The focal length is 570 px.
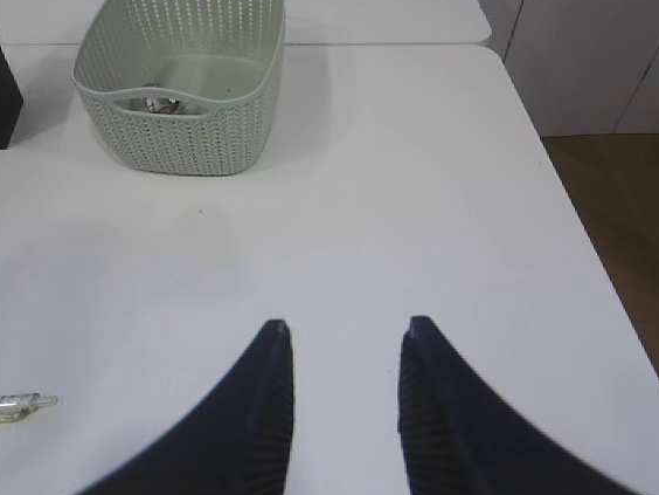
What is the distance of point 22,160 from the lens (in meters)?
0.504

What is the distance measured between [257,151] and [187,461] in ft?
1.442

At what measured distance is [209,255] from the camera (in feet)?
1.467

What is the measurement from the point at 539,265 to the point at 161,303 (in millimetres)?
289

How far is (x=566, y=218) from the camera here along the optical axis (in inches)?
19.05

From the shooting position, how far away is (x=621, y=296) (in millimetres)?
1304

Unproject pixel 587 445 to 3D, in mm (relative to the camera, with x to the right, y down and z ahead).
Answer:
(162, 124, 367)

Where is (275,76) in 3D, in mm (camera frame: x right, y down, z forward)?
(-45, -142, 473)

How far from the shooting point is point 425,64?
2.031 feet

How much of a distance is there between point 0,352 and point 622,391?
414mm

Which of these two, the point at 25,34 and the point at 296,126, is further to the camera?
the point at 25,34

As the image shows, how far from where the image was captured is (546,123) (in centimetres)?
158.5

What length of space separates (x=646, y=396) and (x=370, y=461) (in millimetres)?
193

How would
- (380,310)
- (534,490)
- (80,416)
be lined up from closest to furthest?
1. (534,490)
2. (80,416)
3. (380,310)

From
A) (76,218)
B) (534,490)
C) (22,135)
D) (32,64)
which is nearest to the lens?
(534,490)

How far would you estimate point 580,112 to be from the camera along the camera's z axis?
5.119 ft

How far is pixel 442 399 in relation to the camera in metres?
0.086

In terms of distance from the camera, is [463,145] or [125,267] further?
[463,145]

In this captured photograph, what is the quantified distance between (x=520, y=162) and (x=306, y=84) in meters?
0.229

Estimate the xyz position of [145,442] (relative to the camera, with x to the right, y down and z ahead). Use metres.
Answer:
(-0.111, 0.117, 0.360)

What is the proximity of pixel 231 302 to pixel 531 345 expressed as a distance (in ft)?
0.708

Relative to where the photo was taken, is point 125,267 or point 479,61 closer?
point 125,267

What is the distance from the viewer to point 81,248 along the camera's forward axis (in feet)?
1.467
